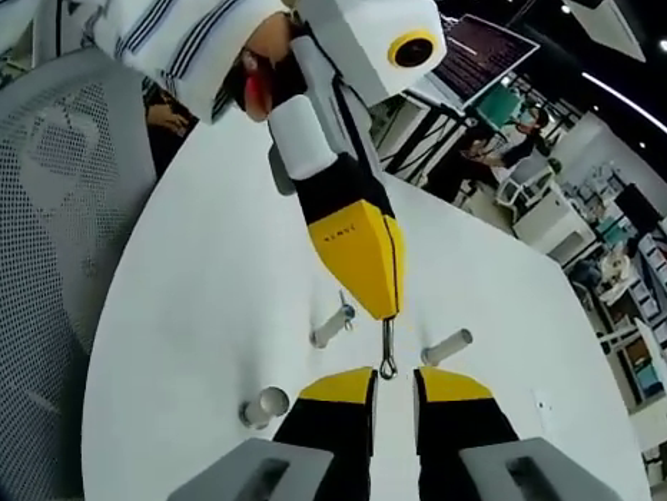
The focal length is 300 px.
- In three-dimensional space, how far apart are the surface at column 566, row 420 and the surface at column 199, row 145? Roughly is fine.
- 0.75 m
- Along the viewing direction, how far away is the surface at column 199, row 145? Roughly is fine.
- 0.38 m
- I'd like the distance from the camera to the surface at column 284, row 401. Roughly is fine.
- 0.17 m
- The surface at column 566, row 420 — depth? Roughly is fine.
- 0.37 m
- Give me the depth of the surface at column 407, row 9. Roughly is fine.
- 0.11 m
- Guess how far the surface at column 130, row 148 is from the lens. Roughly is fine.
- 0.25 m
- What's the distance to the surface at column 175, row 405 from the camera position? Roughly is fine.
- 0.19 m
